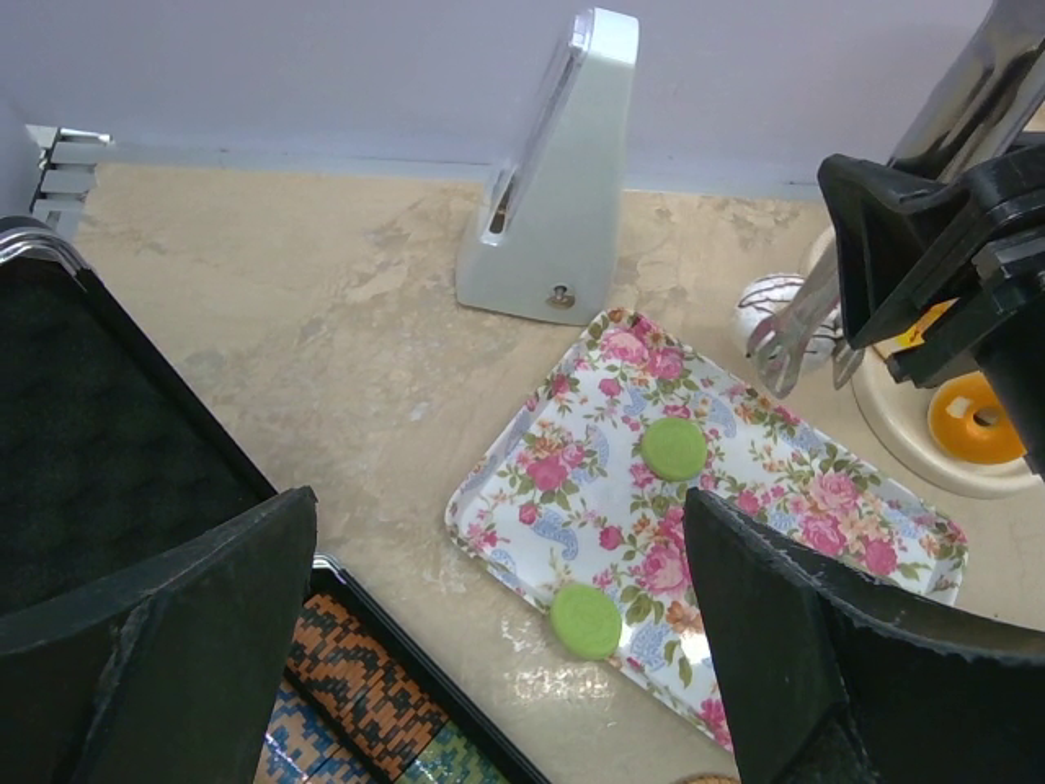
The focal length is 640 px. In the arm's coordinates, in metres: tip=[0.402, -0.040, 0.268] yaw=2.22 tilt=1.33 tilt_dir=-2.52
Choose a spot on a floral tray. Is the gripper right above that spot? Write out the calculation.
Floral tray: pixel (560, 507)
Where the gripper would land: (465, 638)
Gap right in the picture ≈ 0.057 m
Gap up in the picture ≈ 0.080 m
Picture right, in the arm's axes = (cos(yaw), sin(yaw)) = (cos(2.22), sin(2.22)) = (-0.605, 0.797)
Picture up, in the arm's axes = (-sin(yaw), cos(yaw)) = (-0.797, -0.605)
Move = gap right × picture right + gap up × picture up = 0.057 × (-0.605, 0.797) + 0.080 × (-0.797, -0.605) = (-0.098, -0.003) m
New position = tip + move = (0.402, -0.040) + (-0.098, -0.003) = (0.304, -0.043) m
Distance to move = √((-0.098)² + (-0.003)²) = 0.098 m
Lined up (within 0.02 m)? 0.098 ≥ 0.02, so no
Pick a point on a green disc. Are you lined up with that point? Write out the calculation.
Green disc: pixel (585, 619)
Where the gripper would land: (465, 638)
Gap right in the picture ≈ 0.067 m
Gap up in the picture ≈ 0.009 m
Picture right, in the arm's axes = (cos(yaw), sin(yaw)) = (cos(2.22), sin(2.22)) = (-0.605, 0.797)
Picture up, in the arm's axes = (-sin(yaw), cos(yaw)) = (-0.797, -0.605)
Move = gap right × picture right + gap up × picture up = 0.067 × (-0.605, 0.797) + 0.009 × (-0.797, -0.605) = (-0.048, 0.048) m
New position = tip + move = (0.402, -0.040) + (-0.048, 0.048) = (0.354, 0.008) m
Distance to move = √((-0.048)² + 0.048²) = 0.068 m
Lined up (within 0.02 m)? 0.068 ≥ 0.02, so no
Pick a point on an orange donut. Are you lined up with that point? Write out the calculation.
Orange donut: pixel (970, 425)
Where the gripper would land: (465, 638)
Gap right in the picture ≈ 0.342 m
Gap up in the picture ≈ 0.137 m
Picture right, in the arm's axes = (cos(yaw), sin(yaw)) = (cos(2.22), sin(2.22)) = (-0.605, 0.797)
Picture up, in the arm's axes = (-sin(yaw), cos(yaw)) = (-0.797, -0.605)
Move = gap right × picture right + gap up × picture up = 0.342 × (-0.605, 0.797) + 0.137 × (-0.797, -0.605) = (-0.316, 0.190) m
New position = tip + move = (0.402, -0.040) + (-0.316, 0.190) = (0.086, 0.150) m
Distance to move = √((-0.316)² + 0.190²) = 0.369 m
Lined up (within 0.02 m)? 0.369 ≥ 0.02, so no
